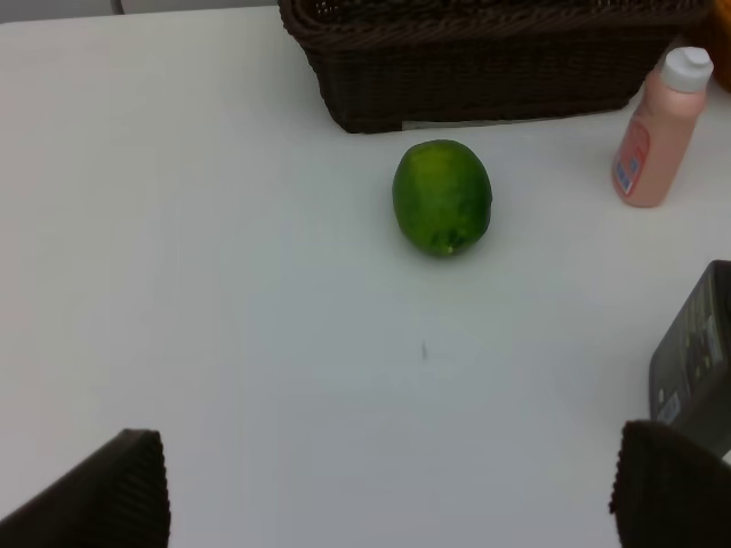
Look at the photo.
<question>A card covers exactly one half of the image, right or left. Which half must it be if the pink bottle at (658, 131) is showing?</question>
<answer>left</answer>
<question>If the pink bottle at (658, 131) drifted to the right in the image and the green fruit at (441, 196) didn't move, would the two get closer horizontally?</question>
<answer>no</answer>
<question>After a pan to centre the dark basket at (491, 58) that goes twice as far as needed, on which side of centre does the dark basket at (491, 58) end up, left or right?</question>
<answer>left</answer>
